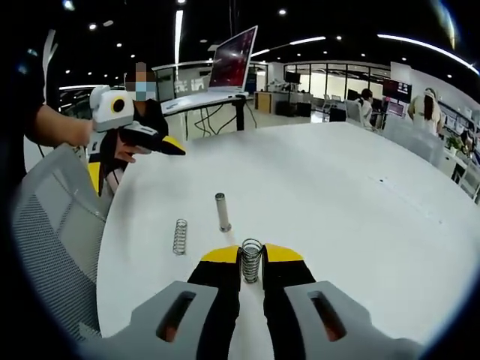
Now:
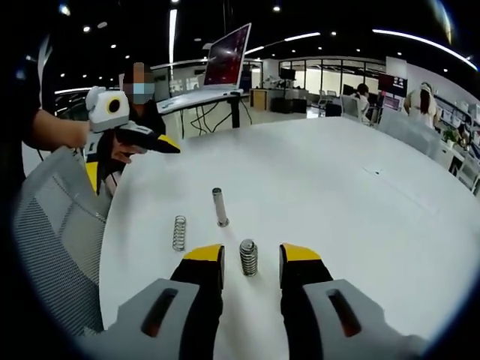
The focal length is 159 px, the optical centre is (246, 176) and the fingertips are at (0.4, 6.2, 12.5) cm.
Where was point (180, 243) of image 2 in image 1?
[181, 247]
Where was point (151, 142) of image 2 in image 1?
[155, 143]
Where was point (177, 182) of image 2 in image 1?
[180, 184]
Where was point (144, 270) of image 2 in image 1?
[145, 271]
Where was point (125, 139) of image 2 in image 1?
[129, 139]
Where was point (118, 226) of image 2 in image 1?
[118, 226]
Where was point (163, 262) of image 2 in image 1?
[163, 265]
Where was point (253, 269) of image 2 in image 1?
[255, 275]
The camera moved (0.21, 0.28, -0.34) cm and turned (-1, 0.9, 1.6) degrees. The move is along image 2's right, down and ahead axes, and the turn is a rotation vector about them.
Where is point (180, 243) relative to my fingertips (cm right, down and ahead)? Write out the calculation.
In image 1: (181, 247)
Lens distortion: too large to triangulate
Depth ≈ 18.5 cm
Right of the camera ≈ -8.8 cm
Down from the camera ≈ 8.8 cm
From the fingertips = (right, down, depth) − fingertips = (-8.8, 8.8, 18.5) − (0.4, 6.2, 12.5) = (-9.2, 2.6, 6.0) cm
Is that point where the fingertips would close? no
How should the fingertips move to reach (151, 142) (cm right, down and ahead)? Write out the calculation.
In image 1: (155, 143)
Lens distortion: too large to triangulate
Depth ≈ 23.0 cm
Right of the camera ≈ -16.1 cm
Down from the camera ≈ -5.7 cm
From the fingertips = (right, down, depth) − fingertips = (-16.1, -5.7, 23.0) − (0.4, 6.2, 12.5) = (-16.5, -11.9, 10.5) cm
Is that point where the fingertips would close? no
